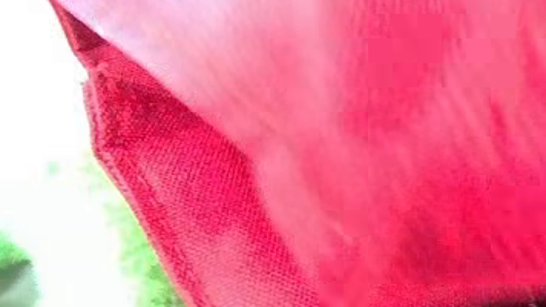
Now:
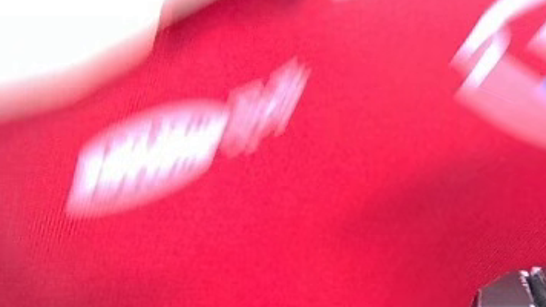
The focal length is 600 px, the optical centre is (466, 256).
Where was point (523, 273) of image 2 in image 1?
moved
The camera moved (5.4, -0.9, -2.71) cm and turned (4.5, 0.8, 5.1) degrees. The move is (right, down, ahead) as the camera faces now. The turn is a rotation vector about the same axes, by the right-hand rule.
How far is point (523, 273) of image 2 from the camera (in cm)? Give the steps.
Match in image 1: it moved, so can't triangulate
Estimated depth ≈ 8.6 cm
